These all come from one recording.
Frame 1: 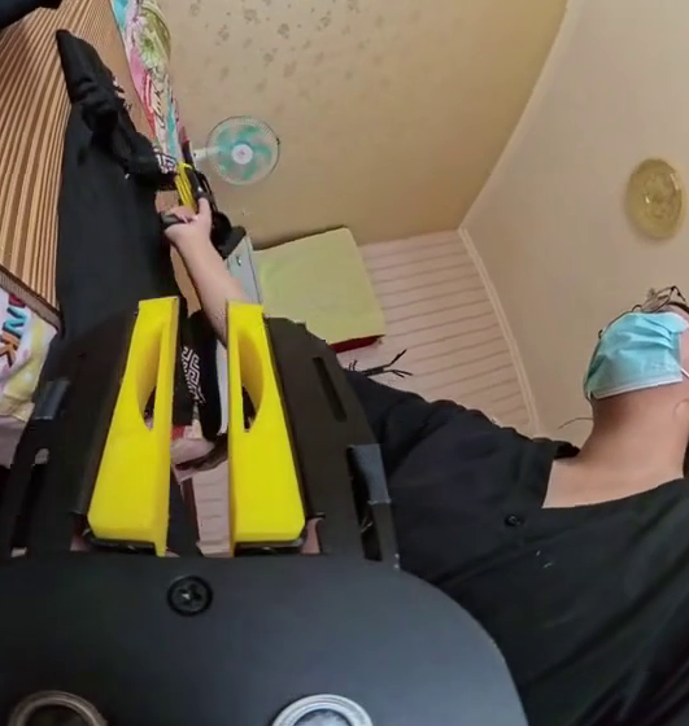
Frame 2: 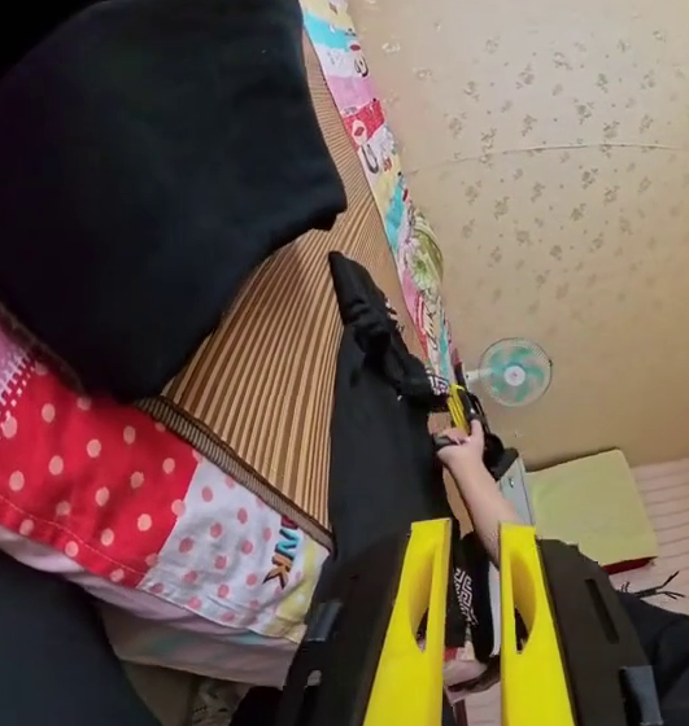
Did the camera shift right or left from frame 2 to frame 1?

Right.

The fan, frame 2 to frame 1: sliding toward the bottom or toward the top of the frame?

Toward the top.

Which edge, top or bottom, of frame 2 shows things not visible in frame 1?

Top.

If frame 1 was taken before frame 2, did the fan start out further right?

No.

